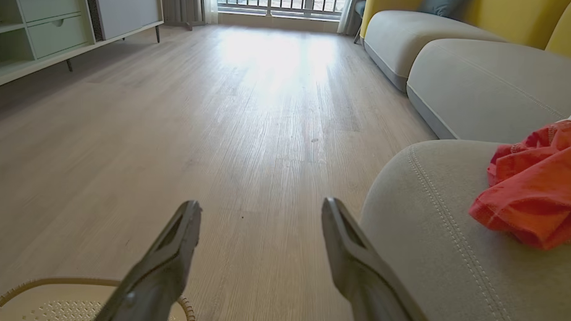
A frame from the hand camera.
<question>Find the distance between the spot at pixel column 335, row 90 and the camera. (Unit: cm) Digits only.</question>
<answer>177.4</answer>
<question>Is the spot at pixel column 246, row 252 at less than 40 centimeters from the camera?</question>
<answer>Nope.</answer>
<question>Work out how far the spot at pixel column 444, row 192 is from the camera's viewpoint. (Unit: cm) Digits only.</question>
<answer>40.2</answer>
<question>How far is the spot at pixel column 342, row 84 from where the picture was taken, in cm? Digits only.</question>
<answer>188.6</answer>
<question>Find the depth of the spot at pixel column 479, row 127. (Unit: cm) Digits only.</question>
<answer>98.0</answer>
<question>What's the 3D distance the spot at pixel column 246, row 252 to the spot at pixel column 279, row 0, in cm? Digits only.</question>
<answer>353.1</answer>
